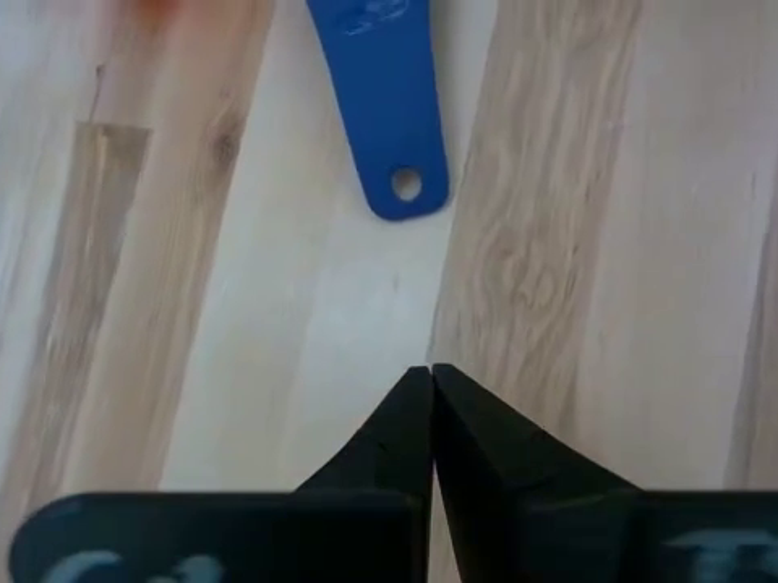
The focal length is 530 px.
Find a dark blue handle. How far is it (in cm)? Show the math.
Position in the image: (376, 39)
Opposite edges: (340, 111), (437, 100)
Span in pixels = sqrt((437 - 340)**2 + (111 - 100)**2) = 98 px
Actual span ~ 3.2 cm
Distance = focal length * actual span / span in pixels = 530 * 3.2 / 98 = 17.3 cm
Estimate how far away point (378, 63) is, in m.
0.170
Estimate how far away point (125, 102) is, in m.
0.221
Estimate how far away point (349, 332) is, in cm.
18.0
